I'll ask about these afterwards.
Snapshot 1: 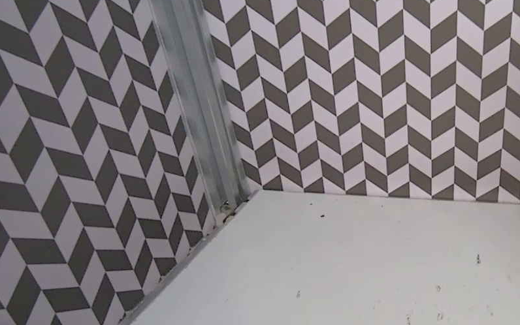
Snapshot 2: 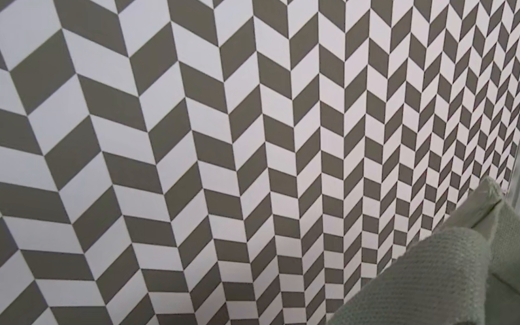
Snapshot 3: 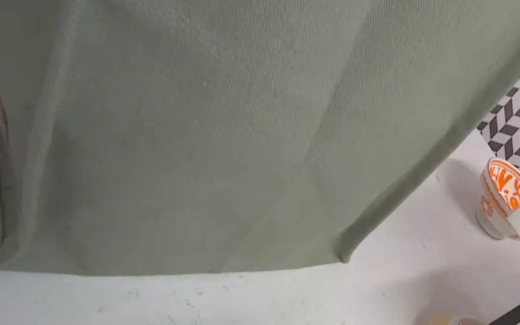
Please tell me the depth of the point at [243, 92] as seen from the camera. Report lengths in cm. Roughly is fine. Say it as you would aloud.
twenty centimetres
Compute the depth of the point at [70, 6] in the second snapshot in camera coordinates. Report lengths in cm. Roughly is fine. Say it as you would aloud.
twenty-seven centimetres
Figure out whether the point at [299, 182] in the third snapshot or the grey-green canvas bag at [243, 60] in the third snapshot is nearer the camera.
the grey-green canvas bag at [243, 60] in the third snapshot
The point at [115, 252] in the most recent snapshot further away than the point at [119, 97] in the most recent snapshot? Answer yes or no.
yes
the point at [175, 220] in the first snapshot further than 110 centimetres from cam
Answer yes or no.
no
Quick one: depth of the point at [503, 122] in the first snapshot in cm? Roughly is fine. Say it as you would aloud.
forty-two centimetres
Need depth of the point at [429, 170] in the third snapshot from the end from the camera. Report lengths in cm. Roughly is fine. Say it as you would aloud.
forty-seven centimetres
